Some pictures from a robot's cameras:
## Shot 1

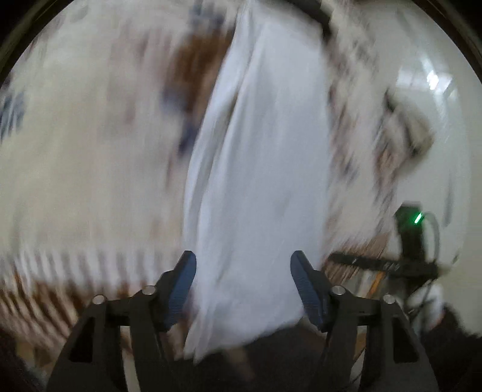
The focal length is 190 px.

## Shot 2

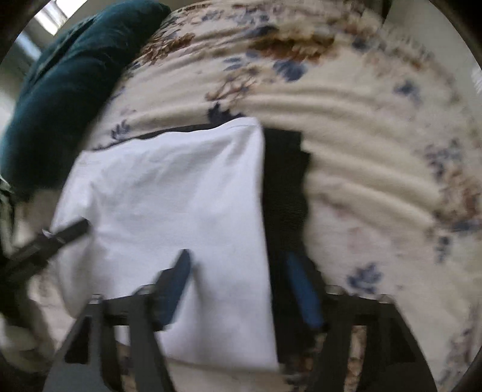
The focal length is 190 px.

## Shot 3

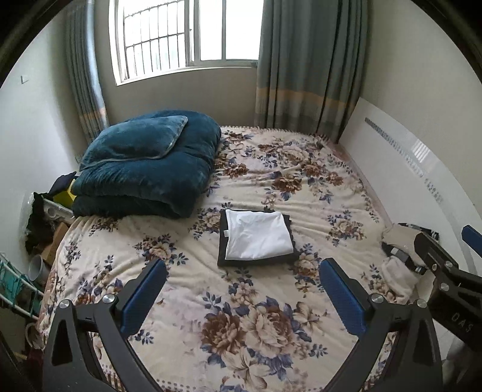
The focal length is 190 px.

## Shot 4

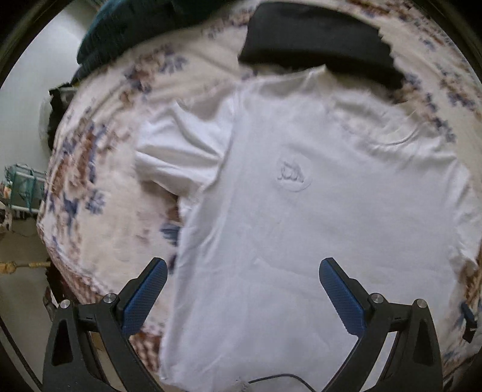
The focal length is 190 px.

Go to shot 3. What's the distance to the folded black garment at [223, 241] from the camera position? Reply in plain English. Close to 66.9 centimetres.
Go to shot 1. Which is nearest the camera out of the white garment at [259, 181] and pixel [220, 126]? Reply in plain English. Pixel [220, 126] is closer.
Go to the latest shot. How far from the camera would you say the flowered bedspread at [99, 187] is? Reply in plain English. 26.5 centimetres from the camera.
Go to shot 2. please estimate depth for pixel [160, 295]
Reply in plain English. 6.5 centimetres from the camera.
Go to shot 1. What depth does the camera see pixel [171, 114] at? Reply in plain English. Roughly 14.7 centimetres from the viewpoint.
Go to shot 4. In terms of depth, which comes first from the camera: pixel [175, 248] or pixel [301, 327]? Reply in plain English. Pixel [301, 327].
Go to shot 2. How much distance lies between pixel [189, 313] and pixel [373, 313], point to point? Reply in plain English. About 9.6 centimetres apart.
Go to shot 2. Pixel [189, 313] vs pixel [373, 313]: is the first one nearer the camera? No.
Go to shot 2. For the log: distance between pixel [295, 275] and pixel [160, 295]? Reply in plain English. Around 6.0 centimetres.
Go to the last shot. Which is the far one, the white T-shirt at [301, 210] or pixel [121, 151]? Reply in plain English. Farther: pixel [121, 151]
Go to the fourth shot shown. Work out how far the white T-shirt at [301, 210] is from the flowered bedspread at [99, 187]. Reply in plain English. Just about 34.1 centimetres.
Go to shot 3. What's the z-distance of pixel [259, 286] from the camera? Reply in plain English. About 58.6 centimetres from the camera.
